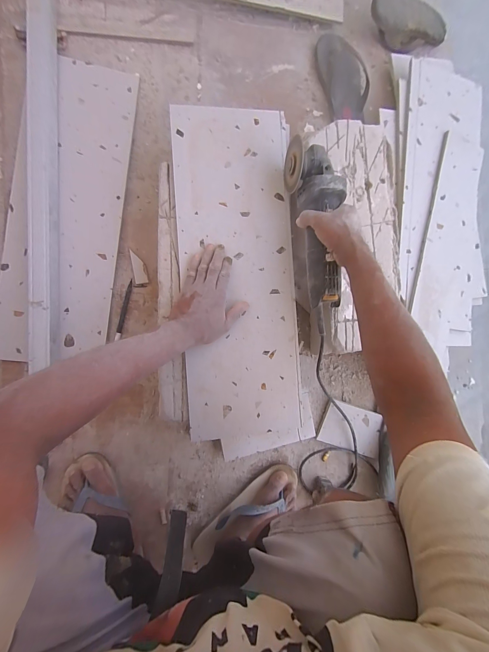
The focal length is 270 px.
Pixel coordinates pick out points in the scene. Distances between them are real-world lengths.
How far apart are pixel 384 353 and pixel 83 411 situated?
346 mm

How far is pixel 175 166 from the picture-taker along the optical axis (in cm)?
46.2

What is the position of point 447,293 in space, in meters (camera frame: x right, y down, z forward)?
(0.444, -0.072, 0.585)

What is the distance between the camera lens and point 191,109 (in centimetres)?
46.5

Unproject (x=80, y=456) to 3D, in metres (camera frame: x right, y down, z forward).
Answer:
(-0.323, 0.257, 0.529)

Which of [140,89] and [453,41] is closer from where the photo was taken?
[140,89]

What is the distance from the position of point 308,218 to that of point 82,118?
477 mm

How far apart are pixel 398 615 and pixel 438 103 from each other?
883 mm

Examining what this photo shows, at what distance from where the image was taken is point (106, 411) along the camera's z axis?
0.540 metres

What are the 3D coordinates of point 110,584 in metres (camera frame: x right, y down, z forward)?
(-0.144, 0.277, 0.287)

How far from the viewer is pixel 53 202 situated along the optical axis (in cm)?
49.1

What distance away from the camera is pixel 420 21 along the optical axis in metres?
0.619

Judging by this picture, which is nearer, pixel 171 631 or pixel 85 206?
pixel 171 631

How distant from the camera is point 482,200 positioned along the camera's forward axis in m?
0.720

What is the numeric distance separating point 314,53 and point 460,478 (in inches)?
32.50

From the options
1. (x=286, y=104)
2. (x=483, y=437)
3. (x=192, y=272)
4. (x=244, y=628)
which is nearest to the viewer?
(x=244, y=628)

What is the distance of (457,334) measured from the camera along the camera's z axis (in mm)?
600

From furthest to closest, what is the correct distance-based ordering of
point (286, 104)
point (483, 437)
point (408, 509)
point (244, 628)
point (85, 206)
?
point (483, 437), point (286, 104), point (85, 206), point (408, 509), point (244, 628)

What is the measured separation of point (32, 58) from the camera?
46.8 cm

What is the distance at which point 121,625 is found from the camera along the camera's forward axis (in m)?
0.268

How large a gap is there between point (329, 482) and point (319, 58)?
3.094 ft

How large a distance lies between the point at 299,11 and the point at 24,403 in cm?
91.8

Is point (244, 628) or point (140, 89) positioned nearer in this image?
point (244, 628)
